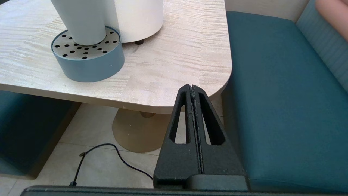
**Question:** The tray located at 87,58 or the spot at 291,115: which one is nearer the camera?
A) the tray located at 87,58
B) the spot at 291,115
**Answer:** A) the tray located at 87,58

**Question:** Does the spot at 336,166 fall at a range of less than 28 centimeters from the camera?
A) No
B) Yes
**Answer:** A) No

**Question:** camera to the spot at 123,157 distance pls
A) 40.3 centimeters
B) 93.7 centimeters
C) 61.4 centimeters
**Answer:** B) 93.7 centimeters

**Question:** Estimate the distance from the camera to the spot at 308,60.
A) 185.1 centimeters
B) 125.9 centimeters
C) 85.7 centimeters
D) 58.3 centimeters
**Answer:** C) 85.7 centimeters

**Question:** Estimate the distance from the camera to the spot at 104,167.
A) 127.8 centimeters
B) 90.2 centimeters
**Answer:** B) 90.2 centimeters

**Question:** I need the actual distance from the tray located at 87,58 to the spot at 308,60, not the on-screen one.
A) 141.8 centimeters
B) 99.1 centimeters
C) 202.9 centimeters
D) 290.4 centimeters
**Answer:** B) 99.1 centimeters

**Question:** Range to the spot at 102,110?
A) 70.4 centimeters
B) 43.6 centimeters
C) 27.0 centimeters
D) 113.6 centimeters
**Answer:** D) 113.6 centimeters

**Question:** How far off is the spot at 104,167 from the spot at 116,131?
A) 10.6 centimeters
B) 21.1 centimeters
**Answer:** B) 21.1 centimeters

